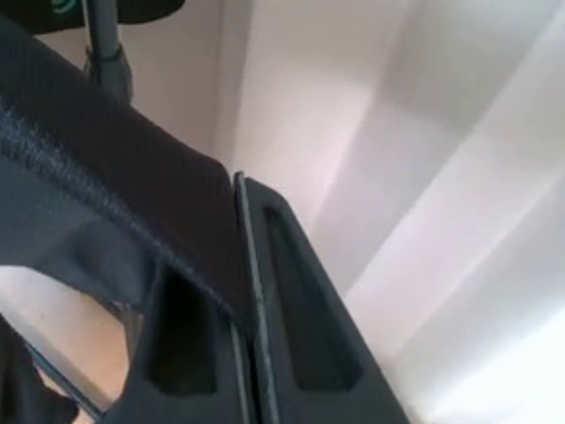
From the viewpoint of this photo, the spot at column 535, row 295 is 69.5 cm away.
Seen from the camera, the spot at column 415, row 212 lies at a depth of 72.0 cm.
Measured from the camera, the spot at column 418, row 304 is 84.6 cm away.
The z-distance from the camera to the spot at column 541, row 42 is 51.7 cm.
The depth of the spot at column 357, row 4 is 60.3 cm.
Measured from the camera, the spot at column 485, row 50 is 55.5 cm away.
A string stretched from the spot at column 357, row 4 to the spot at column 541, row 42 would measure 16.8 cm.
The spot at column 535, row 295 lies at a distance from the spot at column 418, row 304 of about 17.7 cm.
